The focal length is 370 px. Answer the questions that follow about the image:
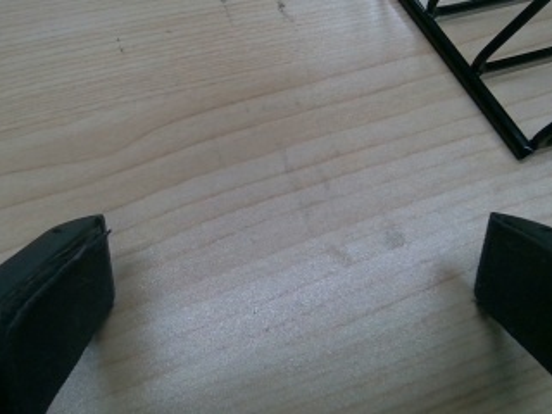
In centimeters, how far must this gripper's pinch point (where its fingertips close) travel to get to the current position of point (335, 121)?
3.8

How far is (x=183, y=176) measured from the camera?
0.363 ft

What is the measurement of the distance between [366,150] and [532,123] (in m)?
0.055

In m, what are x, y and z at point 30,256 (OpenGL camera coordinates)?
(-0.044, -0.009, -0.063)

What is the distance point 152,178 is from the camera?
4.33 inches

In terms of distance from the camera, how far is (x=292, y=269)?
0.100 m

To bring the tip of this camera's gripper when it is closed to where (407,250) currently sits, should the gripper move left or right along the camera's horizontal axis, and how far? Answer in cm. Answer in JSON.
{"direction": "right", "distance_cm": 3.2}

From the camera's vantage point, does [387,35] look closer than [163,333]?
No

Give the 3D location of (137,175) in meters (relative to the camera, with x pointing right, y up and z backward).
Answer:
(-0.042, 0.010, -0.110)

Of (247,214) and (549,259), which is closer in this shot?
(549,259)

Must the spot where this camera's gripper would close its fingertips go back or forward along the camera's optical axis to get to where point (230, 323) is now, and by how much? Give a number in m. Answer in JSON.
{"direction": "back", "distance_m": 0.020}

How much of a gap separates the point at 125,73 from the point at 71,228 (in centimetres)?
7.6

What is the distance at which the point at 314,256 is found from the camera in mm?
102

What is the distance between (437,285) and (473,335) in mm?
14

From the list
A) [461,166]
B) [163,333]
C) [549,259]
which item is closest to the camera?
[549,259]

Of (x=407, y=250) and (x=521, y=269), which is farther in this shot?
(x=407, y=250)

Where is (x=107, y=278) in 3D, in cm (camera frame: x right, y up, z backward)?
(-3.7, -1.6, -8.0)

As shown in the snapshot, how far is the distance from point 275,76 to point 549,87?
93 mm

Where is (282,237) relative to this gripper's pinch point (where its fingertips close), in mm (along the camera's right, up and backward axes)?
(-2, -2, 9)

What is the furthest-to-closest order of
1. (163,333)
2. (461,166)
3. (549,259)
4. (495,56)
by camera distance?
(495,56)
(461,166)
(163,333)
(549,259)

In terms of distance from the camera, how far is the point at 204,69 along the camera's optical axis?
130 mm

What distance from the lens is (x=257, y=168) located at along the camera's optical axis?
0.371ft

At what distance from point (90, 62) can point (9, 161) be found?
4.5 centimetres

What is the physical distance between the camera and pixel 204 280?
0.097m

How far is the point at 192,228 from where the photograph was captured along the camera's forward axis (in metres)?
0.104

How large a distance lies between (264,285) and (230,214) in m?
0.023

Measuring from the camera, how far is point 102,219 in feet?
0.260
